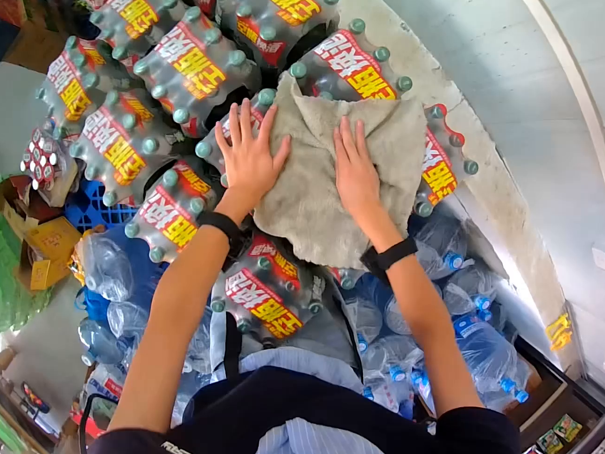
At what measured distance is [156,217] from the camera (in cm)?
46.5

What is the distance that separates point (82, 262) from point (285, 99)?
35.64 inches

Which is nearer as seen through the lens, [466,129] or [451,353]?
[451,353]

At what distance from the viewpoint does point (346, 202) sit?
44.7 cm

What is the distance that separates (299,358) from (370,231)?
0.755 feet

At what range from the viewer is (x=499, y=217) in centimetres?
72.5

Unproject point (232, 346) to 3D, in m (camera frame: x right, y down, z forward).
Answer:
(-0.130, 0.214, 0.476)

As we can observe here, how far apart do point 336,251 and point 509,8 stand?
54.1 centimetres

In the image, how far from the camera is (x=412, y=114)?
0.444 meters

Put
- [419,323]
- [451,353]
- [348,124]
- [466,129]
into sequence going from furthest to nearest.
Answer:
[466,129], [348,124], [419,323], [451,353]

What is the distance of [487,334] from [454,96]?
1033mm

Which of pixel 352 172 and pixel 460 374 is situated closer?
pixel 460 374

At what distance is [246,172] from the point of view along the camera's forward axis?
0.435m

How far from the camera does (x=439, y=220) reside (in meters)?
0.994

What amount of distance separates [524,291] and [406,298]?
88.7 centimetres

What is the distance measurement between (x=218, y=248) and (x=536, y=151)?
2.309 ft

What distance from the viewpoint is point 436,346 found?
314mm

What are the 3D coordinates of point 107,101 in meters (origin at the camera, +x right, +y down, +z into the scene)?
(-0.371, -0.217, 0.406)

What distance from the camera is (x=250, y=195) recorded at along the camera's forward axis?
42.1 cm

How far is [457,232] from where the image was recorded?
3.202ft

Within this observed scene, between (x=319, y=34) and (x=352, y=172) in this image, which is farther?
(x=319, y=34)

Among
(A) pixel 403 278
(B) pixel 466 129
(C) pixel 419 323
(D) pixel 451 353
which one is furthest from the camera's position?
(B) pixel 466 129

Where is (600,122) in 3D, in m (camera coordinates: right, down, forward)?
(0.507, -0.173, 0.263)
